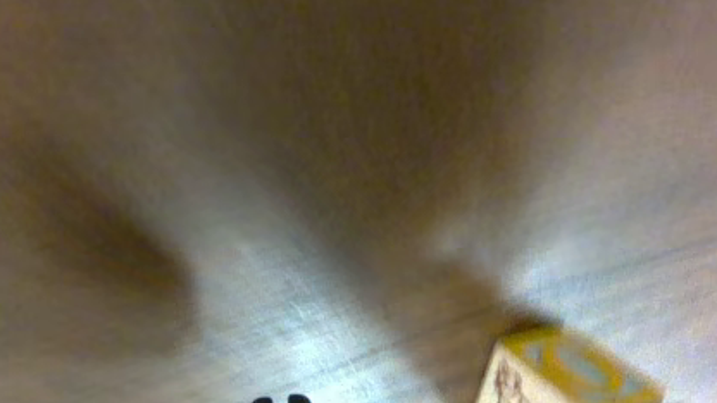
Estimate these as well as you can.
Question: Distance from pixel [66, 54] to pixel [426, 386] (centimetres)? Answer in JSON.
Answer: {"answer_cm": 11.3}

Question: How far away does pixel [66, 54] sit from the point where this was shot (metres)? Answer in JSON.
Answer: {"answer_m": 0.072}

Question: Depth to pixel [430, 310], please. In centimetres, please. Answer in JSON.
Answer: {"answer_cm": 13.3}

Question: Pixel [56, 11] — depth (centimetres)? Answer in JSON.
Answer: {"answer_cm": 7.0}

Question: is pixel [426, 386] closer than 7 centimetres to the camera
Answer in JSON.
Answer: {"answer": false}

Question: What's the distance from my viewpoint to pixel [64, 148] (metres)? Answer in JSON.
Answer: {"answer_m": 0.076}

